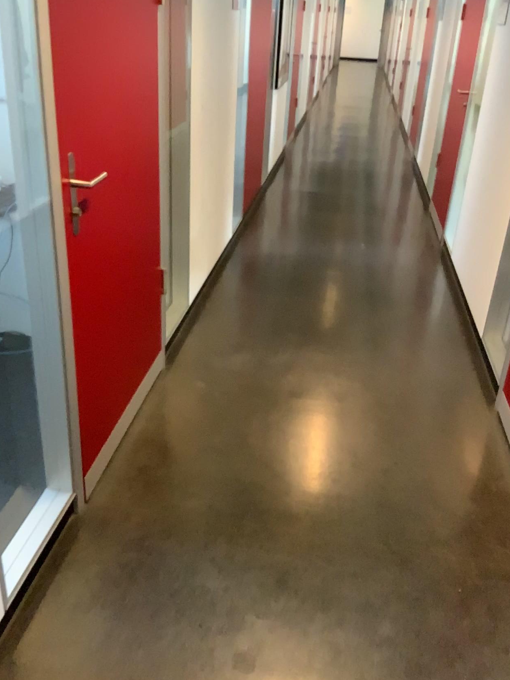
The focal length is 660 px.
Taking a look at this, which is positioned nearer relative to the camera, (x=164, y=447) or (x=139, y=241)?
(x=139, y=241)

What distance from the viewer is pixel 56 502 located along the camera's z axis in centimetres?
201

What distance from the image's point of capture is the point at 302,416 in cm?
277

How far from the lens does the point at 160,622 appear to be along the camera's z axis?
1.80m

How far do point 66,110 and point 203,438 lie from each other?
135 centimetres

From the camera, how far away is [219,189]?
13.0ft

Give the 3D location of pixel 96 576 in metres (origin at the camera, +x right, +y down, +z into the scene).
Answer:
(-0.46, 0.69, 1.93)

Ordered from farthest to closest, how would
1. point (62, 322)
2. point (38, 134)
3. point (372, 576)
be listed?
point (372, 576), point (62, 322), point (38, 134)

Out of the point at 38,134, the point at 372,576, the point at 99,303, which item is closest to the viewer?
the point at 38,134

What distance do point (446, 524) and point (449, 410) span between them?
0.74 meters

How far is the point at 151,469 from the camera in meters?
2.41

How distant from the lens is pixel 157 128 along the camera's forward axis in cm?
252

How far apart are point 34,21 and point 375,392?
2.07 m

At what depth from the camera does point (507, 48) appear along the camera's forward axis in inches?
134

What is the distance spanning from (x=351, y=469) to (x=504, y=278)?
4.28 ft

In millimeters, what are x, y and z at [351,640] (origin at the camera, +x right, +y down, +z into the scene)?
(258, 808, 1791)

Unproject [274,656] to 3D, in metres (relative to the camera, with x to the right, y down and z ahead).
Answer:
(0.05, 0.82, 1.73)

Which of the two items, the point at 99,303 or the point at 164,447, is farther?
the point at 164,447

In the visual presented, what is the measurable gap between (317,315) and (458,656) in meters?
2.19

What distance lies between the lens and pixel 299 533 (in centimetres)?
215

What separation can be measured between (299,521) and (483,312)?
167cm

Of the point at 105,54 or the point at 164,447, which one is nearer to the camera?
the point at 105,54

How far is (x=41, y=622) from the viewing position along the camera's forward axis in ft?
5.86
